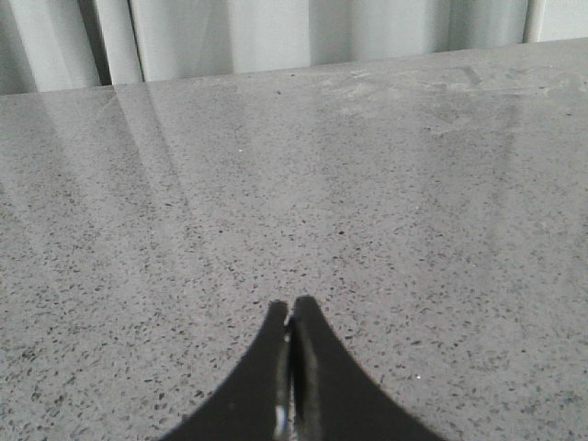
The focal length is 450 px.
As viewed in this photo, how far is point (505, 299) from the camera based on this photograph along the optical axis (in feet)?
0.690

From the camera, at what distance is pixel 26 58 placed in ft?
2.031

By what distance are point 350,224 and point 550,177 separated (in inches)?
5.60

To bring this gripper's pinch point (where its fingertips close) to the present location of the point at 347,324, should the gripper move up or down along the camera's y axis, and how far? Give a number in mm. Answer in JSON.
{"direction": "down", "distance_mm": 20}

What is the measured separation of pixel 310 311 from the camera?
0.105 metres

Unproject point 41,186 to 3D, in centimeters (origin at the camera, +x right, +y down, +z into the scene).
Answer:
(-19.7, -1.9, 36.1)

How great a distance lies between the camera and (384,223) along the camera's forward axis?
0.893ft

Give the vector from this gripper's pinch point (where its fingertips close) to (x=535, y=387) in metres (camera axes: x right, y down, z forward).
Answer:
(0.088, 0.034, 0.053)

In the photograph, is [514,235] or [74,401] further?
[514,235]

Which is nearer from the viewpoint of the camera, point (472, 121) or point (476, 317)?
point (476, 317)

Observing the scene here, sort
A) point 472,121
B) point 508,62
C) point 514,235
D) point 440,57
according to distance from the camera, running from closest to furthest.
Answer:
point 514,235, point 472,121, point 508,62, point 440,57

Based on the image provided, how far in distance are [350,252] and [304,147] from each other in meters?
0.155

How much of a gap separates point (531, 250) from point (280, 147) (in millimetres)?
215

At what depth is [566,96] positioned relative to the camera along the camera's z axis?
433 millimetres

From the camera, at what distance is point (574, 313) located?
19.9 cm

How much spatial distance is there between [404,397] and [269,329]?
0.099m

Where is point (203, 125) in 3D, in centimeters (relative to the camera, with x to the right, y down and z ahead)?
(-8.8, -8.5, 45.5)

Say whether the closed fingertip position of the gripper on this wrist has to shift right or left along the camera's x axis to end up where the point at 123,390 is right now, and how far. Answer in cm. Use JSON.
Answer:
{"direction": "left", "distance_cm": 7.1}

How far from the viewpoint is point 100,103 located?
0.547 meters

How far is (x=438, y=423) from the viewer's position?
16.1 centimetres

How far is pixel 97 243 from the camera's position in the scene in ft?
0.922

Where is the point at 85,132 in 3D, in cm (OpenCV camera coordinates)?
(-20.8, -7.8, 46.2)

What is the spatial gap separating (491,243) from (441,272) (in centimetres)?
3.9

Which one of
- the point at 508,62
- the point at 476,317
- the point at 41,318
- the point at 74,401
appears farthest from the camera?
the point at 508,62

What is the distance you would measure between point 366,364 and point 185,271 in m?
0.113

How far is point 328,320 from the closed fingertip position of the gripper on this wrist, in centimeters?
9.4

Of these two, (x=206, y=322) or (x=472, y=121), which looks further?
(x=472, y=121)
